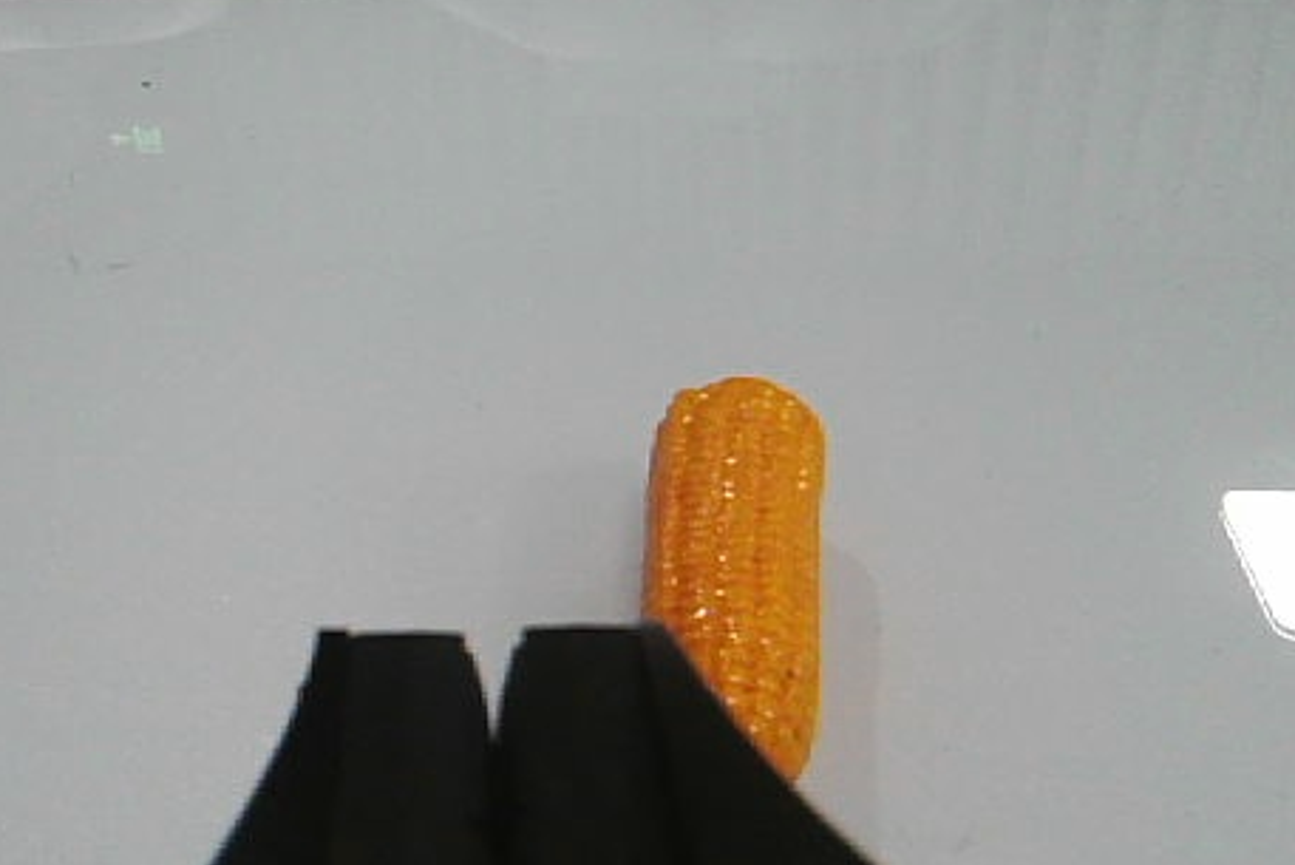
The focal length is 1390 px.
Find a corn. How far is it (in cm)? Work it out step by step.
Position in the image: (738, 562)
Endpoints: (644, 575), (822, 579)
Size in pixels = √((822 - 644)² + (579 - 575)²) = 178 px
Actual size ≈ 4.2 cm
Depth = focal length × actual size / size in pixels = 1390 × 4.2 / 178 = 32.8 cm
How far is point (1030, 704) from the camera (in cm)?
32.9
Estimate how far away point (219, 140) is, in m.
0.67
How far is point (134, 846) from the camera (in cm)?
31.1
